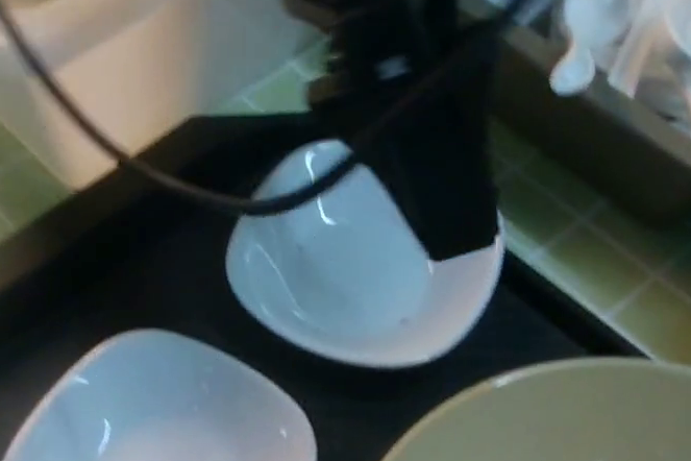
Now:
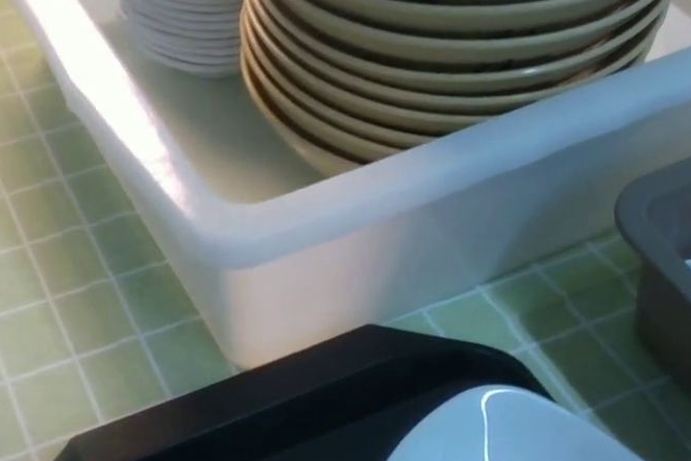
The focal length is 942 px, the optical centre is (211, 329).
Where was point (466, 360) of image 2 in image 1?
[293, 129]
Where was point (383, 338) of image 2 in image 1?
[210, 127]
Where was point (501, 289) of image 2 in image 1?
[311, 59]
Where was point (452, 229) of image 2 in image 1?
[245, 1]
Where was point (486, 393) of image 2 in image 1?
[307, 152]
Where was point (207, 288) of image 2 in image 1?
[23, 112]
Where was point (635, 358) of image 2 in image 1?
hidden
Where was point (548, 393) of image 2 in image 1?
hidden
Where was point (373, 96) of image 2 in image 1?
out of view
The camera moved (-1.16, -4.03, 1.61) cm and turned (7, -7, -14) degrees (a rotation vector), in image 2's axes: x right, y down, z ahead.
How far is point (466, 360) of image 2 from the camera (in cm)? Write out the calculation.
In image 1: (293, 129)
Lens distortion: small
Without the rotation = (293, 129) rotated by (-7, 7, 14) degrees = (440, 283)
Parallax in y = 283 - 360 = -77 px
Pixels from centre = 283 - 329 = -46 px
Depth = (focal length * move down - pixels from centre * move ahead) / parallax = (942 * (-4.03) - (-46) * 1.61) / (-77) = (-3796.26 - (-74.06)) / (-77) = -3722.2 / (-77) = 48.3 cm
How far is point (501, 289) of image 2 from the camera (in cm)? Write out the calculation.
In image 1: (311, 59)
Lens distortion: small
Without the rotation = (311, 59) rotated by (-7, 7, 14) degrees = (473, 220)
Parallax in y = 220 - 289 = -69 px
Pixels from centre = 220 - 329 = -109 px
Depth = (focal length * move down - pixels from centre * move ahead) / parallax = (942 * (-4.03) - (-109) * 1.61) / (-69) = (-3796.26 - (-175.49)) / (-69) = -3620.77 / (-69) = 52.5 cm
